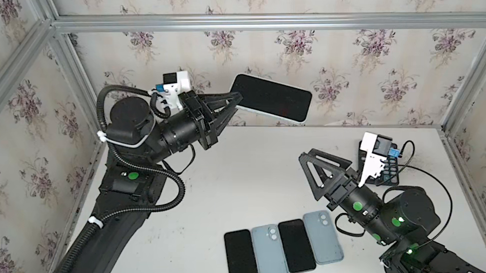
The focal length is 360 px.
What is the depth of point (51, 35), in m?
0.940
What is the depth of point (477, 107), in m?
1.170
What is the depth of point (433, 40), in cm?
107.0
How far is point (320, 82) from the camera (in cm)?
118.1
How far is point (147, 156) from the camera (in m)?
0.547
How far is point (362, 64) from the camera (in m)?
1.131
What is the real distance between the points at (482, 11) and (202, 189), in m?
0.920
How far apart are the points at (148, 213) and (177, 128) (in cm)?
14.5
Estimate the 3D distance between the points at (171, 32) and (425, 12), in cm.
71.9
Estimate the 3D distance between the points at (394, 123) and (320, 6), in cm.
51.1
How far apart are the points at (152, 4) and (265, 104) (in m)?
0.569
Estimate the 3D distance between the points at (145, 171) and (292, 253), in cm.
51.0
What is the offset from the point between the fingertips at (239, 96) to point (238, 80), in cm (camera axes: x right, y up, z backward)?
-0.3, 3.3, -2.1
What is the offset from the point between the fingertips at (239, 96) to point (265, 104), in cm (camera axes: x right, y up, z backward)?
4.9, -1.4, 0.4
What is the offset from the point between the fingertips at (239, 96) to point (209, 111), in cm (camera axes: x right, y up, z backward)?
-4.6, -3.3, 4.2
